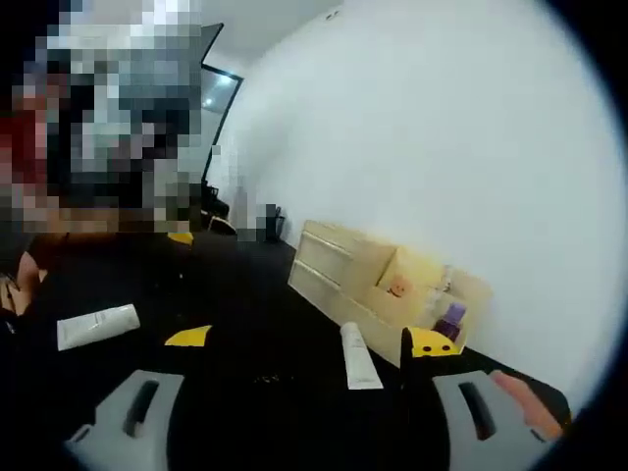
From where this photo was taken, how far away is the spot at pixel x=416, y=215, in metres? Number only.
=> 0.444
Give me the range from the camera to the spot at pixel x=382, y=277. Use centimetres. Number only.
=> 39.6
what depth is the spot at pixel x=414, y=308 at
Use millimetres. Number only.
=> 295
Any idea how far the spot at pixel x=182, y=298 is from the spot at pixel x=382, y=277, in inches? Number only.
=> 14.2
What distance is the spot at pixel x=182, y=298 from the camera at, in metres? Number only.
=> 0.244
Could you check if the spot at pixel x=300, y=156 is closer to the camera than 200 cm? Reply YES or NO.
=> YES
